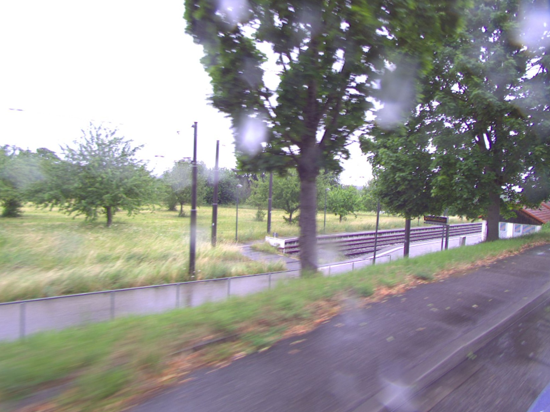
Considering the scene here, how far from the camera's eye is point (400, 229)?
4390 cm

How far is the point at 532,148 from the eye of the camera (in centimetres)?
939

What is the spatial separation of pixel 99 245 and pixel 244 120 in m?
17.0

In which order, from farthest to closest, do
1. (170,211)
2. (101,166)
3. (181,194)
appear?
(170,211) > (181,194) > (101,166)

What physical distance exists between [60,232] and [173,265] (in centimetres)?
913

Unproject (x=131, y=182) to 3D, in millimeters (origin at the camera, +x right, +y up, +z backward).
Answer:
(-9956, 1600, -24706)

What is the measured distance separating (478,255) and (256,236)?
959 inches

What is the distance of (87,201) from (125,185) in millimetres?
2572

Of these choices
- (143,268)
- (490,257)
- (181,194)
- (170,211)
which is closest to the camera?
(490,257)

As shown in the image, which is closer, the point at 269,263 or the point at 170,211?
the point at 269,263

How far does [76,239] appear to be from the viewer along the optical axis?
20.4 m

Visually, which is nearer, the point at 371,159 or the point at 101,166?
the point at 371,159

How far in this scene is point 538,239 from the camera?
1052cm

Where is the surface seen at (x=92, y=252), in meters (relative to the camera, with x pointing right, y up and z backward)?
(-9.79, -2.39, -19.26)

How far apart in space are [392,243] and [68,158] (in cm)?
2897

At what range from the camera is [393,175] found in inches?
532

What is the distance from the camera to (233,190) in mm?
76816

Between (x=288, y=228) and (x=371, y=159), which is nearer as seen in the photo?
(x=371, y=159)

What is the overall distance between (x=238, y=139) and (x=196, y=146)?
9875mm

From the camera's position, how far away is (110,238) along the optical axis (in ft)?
68.3

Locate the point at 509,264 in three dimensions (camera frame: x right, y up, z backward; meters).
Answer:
(4.76, -1.15, -7.05)

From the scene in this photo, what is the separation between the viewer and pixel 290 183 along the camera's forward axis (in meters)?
39.9

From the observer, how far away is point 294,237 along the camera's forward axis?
32094 millimetres
